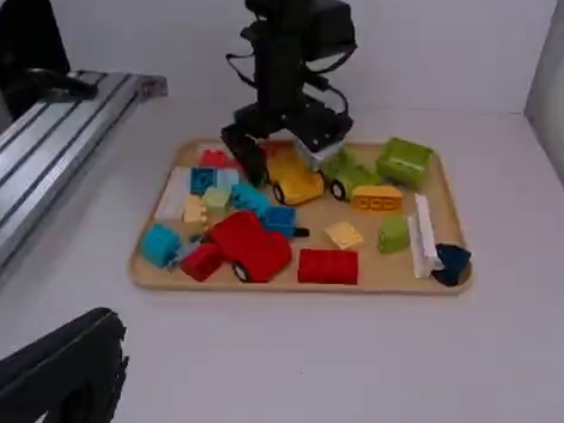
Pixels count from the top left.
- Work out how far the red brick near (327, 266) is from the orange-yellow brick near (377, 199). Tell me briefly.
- approx 0.123 meters
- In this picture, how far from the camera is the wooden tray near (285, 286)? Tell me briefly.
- Approximately 0.496 meters.
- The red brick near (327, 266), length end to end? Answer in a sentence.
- I'd put the red brick near (327, 266) at 0.064 meters.
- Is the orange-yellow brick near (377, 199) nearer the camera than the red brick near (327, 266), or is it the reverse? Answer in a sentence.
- The red brick is closer to the camera.
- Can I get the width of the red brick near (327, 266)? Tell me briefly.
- Maybe 0.037 meters.
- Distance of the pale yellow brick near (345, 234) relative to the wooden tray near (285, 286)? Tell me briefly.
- Close to 0.094 meters.
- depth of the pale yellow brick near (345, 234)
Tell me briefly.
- Roughly 0.546 meters.
